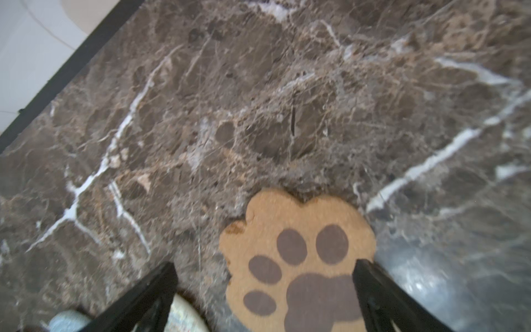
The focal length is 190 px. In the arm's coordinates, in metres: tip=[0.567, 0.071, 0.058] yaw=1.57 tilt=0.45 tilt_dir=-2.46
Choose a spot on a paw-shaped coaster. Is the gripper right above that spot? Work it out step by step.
Paw-shaped coaster: at (292, 251)
Spot straight below the gripper: (278, 237)
Offset right in the picture ≈ 0.009 m
Offset up in the picture ≈ -0.008 m
Picture right, in the arm's axes = (cos(yaw), sin(yaw)) = (cos(1.57), sin(1.57)) = (0.001, 1.000)
Picture up, in the arm's axes = (-sin(yaw), cos(yaw)) = (-1.000, 0.001)
Move = offset right × picture right + offset up × picture up = 0.009 × (0.001, 1.000) + (-0.008) × (-1.000, 0.001) = (0.008, 0.009) m
New position = tip + move = (0.567, 0.071) + (0.008, 0.009) = (0.575, 0.080) m
Distance to move = √(0.008² + 0.009²) = 0.012 m
Lined up (within 0.02 m)? 0.012 < 0.02, so yes
